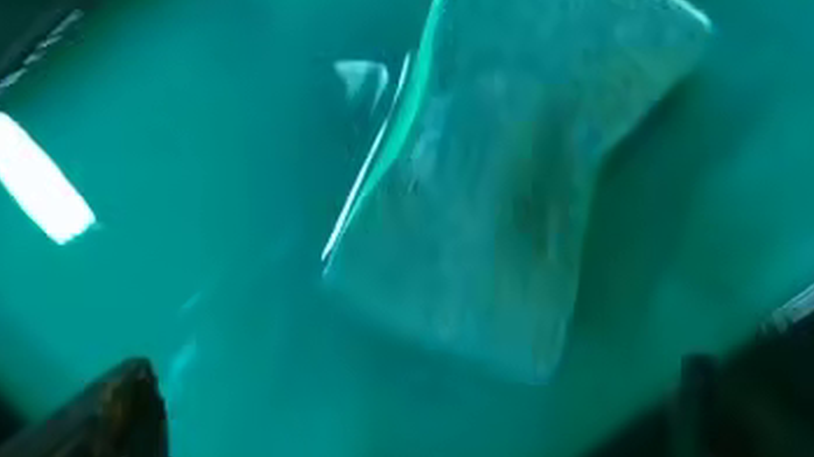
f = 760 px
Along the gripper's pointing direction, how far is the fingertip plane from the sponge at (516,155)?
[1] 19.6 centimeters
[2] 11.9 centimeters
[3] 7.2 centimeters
[3]
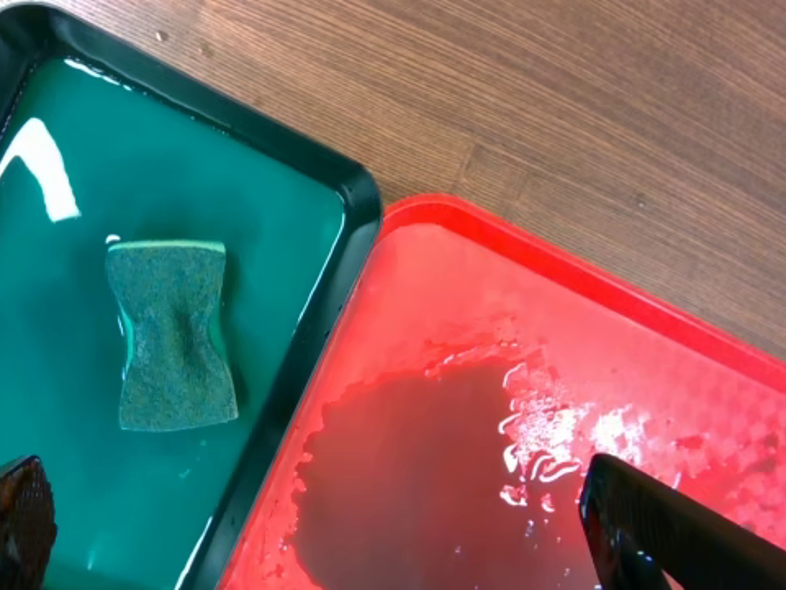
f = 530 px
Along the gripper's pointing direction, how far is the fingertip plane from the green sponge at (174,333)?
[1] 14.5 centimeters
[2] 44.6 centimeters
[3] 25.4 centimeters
[1]
